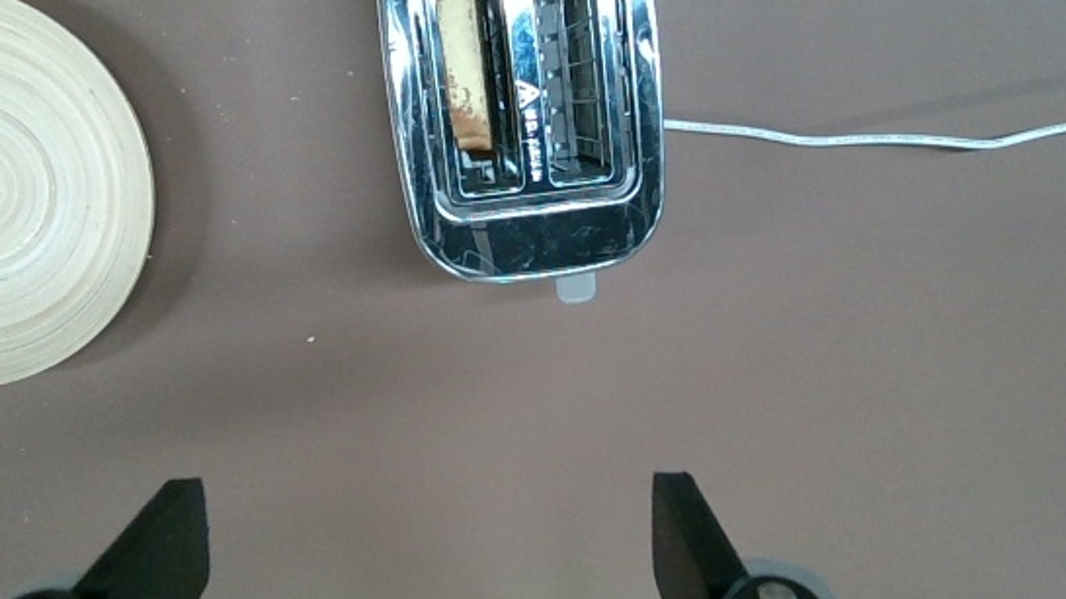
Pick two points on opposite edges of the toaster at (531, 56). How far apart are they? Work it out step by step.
Real size ≈ 15.5 cm
Opposite edges: (386, 73), (657, 42)
Size in pixels = √((657 − 386)² + (73 − 42)²) = 273 px
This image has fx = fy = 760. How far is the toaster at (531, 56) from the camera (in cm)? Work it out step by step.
Distance from the camera = focal length × real size / size in pixels = 760 × 15.5 / 273 = 43.2 cm
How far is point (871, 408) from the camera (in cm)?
66.7
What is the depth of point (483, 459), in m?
0.650
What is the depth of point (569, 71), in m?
0.519
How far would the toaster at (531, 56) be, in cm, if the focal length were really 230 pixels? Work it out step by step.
Distance from the camera = focal length × real size / size in pixels = 230 × 15.5 / 273 = 13.1 cm
